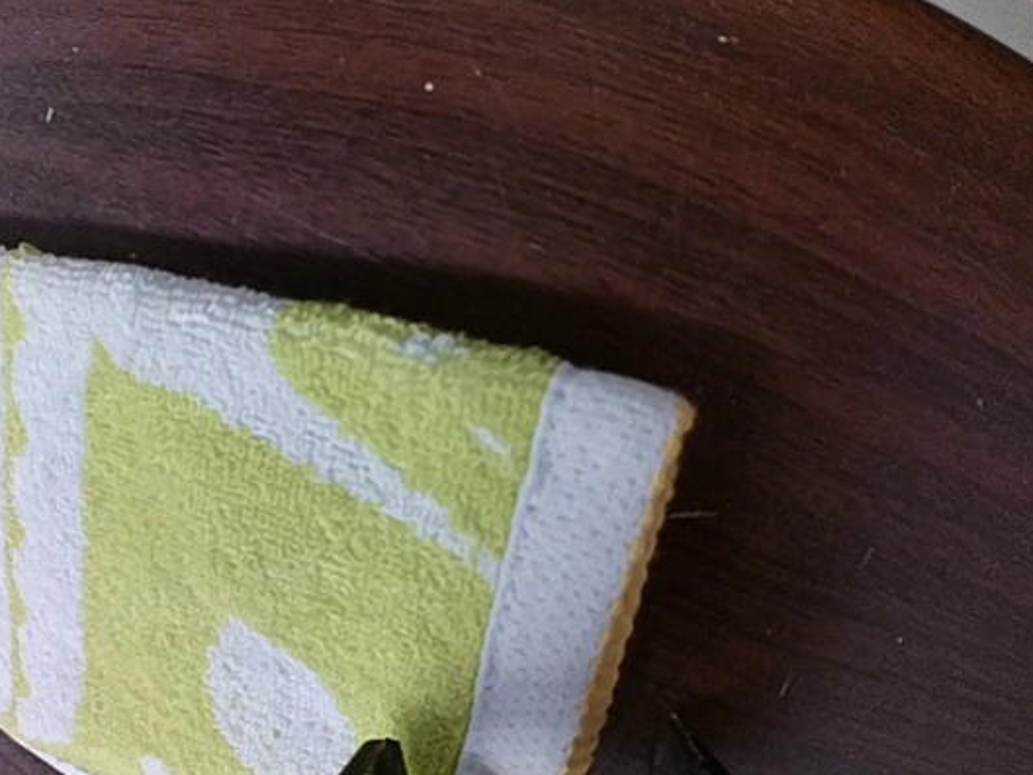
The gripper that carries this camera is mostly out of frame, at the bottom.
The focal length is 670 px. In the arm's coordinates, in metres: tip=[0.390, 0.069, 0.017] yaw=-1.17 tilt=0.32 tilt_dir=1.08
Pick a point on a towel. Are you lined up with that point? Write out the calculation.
Towel: pixel (222, 537)
Spot straight below the gripper: (531, 772)
Offset right in the picture ≈ -0.046 m
Offset up in the picture ≈ 0.037 m
Picture right, in the arm's axes = (cos(yaw), sin(yaw)) = (cos(-1.17), sin(-1.17)) = (0.390, -0.921)
Picture up, in the arm's axes = (-sin(yaw), cos(yaw)) = (0.921, 0.390)
Move = offset right × picture right + offset up × picture up = -0.046 × (0.390, -0.921) + 0.037 × (0.921, 0.390) = (0.016, 0.057) m
Goal = tip + move = (0.390, 0.069) + (0.016, 0.057) = (0.406, 0.126) m
Distance to move = √(0.016² + 0.057²) = 0.059 m
Lined up (within 0.02 m)? 0.059 ≥ 0.02, so no
